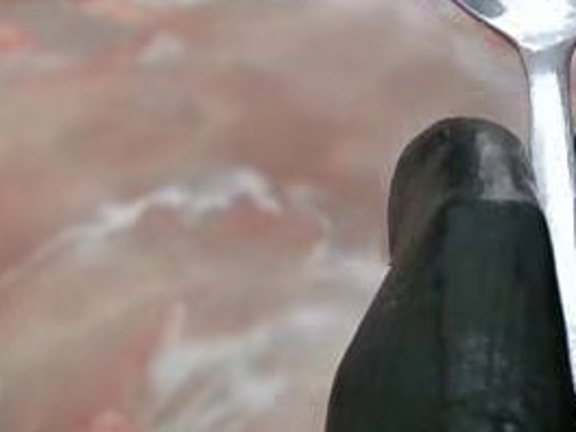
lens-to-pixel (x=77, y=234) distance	11.3 inches
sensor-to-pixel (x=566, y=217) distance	3.5 inches
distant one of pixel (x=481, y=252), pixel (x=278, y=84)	Pixel (x=278, y=84)
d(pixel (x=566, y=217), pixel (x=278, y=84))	10.1 inches
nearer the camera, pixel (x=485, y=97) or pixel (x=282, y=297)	Pixel (x=282, y=297)
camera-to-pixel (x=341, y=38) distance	14.2 inches
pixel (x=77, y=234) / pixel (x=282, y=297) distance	2.9 inches
